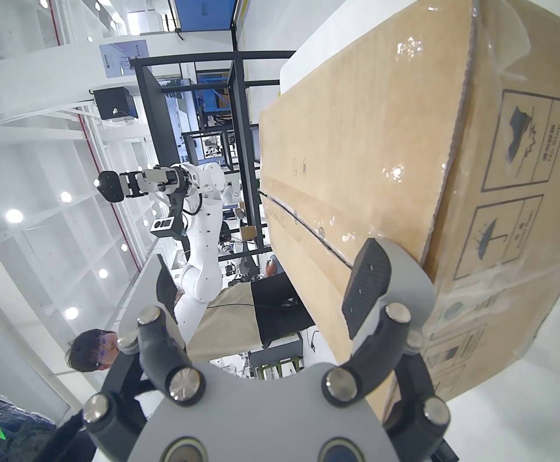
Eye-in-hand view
[request] What's the distance from my viewpoint to the box at (372, 131)?
[reply] 97 millimeters from the camera.
[request] Not the pixel distance, the real one: how far is the surface at (265, 299) from the box at (372, 131)?
[reply] 1043 millimeters or so.
[request] What distance separates the surface at (68, 93) from the camera?
[reply] I'd estimate 2722 millimeters.
[request] Taking 250 millimeters as the threshold, is the surface at (365, 189) beyond it from the camera? Yes or no?
[reply] No
[request] So how far away from us is the surface at (127, 182) in this picture?
[reply] 406 millimeters or so.
[request] Report the depth value at the surface at (213, 387).
[reply] Close to 55 millimeters.
[request] Need depth of the surface at (460, 336) from the camera.
[reply] 108 millimeters, roughly.
[request] What's the 3D distance the surface at (365, 189) to the surface at (127, 182)?
[reply] About 454 millimeters apart.
